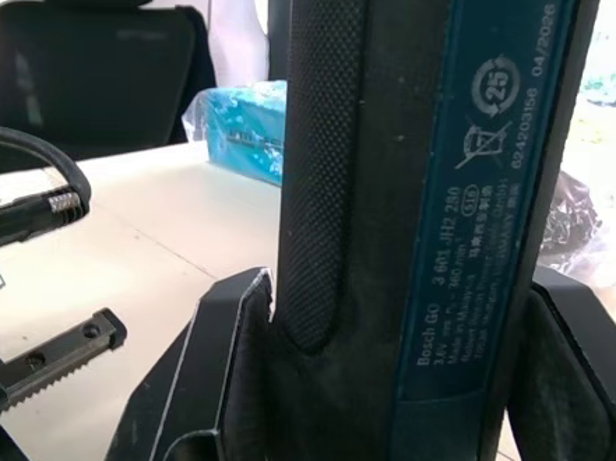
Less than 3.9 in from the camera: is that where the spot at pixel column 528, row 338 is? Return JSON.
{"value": true}
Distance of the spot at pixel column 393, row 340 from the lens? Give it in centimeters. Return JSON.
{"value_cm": 6.6}
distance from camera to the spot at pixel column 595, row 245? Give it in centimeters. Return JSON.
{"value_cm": 39.5}
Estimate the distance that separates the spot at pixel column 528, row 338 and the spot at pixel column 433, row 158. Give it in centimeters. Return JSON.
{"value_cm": 3.2}
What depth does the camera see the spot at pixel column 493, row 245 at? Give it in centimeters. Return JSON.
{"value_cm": 6.3}
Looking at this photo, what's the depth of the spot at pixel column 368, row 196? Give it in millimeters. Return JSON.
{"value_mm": 62}
